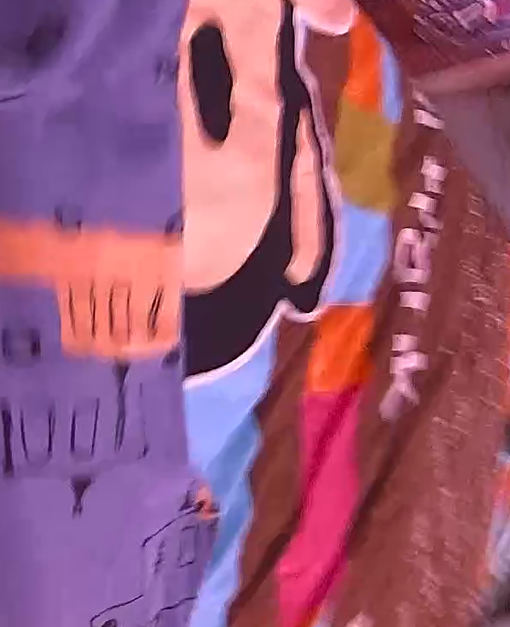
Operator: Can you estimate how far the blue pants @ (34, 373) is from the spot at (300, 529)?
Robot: 22.6 centimeters
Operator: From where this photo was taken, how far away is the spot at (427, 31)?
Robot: 95.1 centimeters
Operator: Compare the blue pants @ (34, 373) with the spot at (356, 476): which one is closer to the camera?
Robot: The blue pants @ (34, 373)
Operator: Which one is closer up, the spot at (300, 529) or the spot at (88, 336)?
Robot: The spot at (88, 336)
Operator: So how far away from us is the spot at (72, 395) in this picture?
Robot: 17.2 centimeters
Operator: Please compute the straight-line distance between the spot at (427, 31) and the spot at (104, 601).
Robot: 100.3 centimeters
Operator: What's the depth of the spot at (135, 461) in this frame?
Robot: 19.5 centimeters
